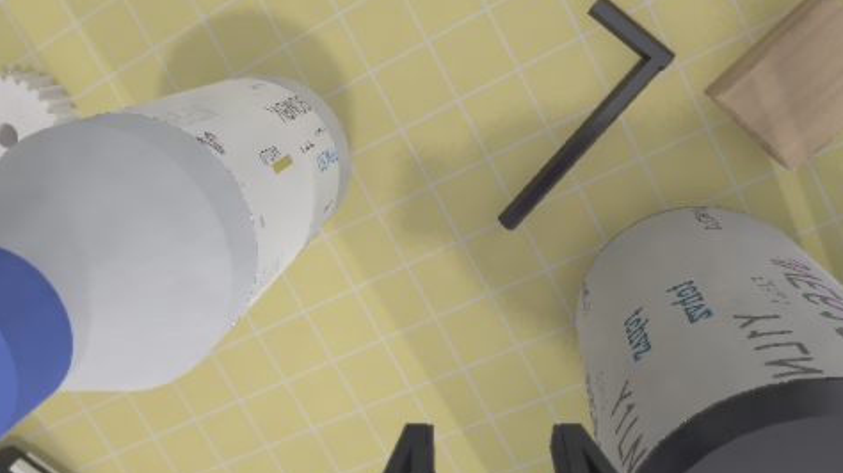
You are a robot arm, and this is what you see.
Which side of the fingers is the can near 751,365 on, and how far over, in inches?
right by 1.9
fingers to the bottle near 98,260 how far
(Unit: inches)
2.9
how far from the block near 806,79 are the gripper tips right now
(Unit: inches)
5.5
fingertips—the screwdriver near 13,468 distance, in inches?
9.6
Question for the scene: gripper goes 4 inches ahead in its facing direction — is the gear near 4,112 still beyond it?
yes
